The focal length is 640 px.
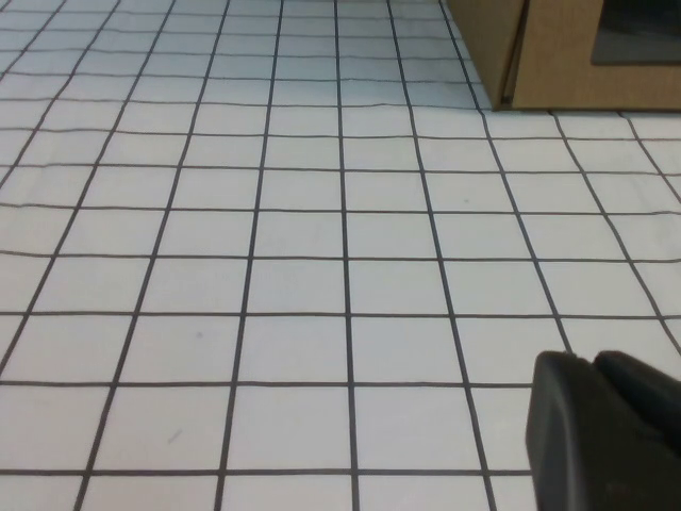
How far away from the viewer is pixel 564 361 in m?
0.111

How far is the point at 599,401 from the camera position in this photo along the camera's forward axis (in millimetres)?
96

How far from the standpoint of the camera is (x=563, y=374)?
105 millimetres

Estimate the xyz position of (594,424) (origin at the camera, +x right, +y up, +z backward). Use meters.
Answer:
(0.036, -0.022, -0.090)

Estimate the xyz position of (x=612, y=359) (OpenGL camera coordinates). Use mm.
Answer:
(47, -16, -110)

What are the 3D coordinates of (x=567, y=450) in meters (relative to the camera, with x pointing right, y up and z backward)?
(0.031, -0.025, -0.087)

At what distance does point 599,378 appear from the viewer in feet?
0.340

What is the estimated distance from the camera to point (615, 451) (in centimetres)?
8.3

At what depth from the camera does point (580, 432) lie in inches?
3.45

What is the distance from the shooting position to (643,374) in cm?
10.2

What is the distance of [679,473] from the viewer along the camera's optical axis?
7.8 cm

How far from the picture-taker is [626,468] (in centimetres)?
7.9
